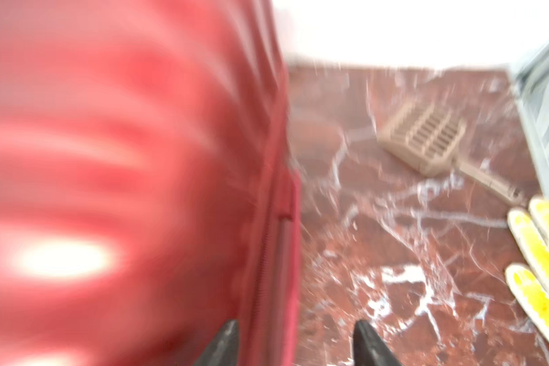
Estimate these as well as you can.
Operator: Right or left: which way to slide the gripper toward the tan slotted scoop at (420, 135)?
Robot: right
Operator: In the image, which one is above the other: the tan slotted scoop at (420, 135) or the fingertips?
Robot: the tan slotted scoop at (420, 135)
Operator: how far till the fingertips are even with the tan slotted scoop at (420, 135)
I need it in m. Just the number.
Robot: 0.258
